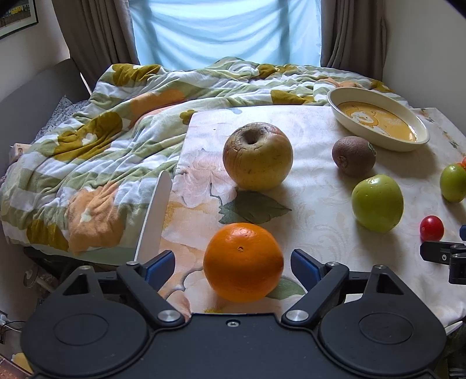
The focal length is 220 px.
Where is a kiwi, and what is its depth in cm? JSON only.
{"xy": [353, 155], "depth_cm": 21.0}
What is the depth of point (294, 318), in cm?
5.9
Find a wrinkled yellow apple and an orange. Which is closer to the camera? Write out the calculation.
Wrinkled yellow apple: pixel (258, 155), depth ≈ 18.8 cm
Orange: pixel (243, 261), depth ≈ 13.1 cm
Depths: 13.1 < 18.8
Closer: orange
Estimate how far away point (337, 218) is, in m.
0.200
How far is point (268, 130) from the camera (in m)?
0.198
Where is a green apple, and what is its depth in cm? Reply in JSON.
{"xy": [377, 203], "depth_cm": 16.0}
